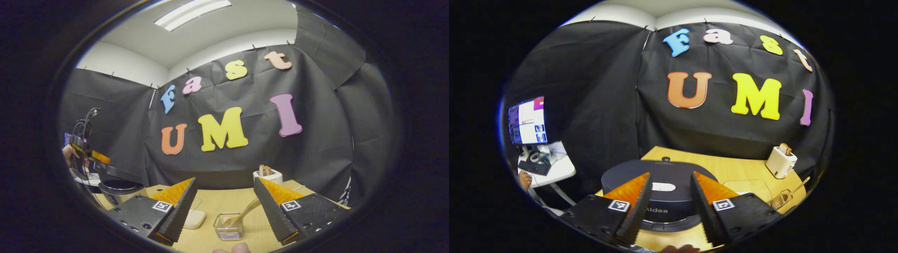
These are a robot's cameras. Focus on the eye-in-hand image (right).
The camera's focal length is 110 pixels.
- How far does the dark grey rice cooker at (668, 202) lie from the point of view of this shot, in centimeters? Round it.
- approx. 11 centimeters
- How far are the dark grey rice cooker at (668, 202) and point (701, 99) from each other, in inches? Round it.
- approx. 25 inches
